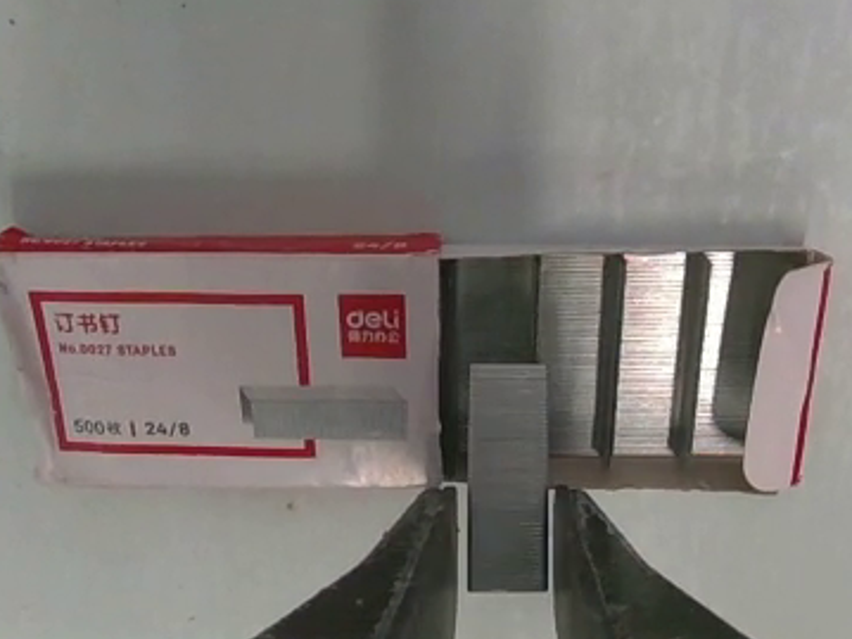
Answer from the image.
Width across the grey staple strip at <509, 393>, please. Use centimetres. 1.2 centimetres.
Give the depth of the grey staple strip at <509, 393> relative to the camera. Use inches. 5.6 inches.
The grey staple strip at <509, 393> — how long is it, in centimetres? 3.5 centimetres.
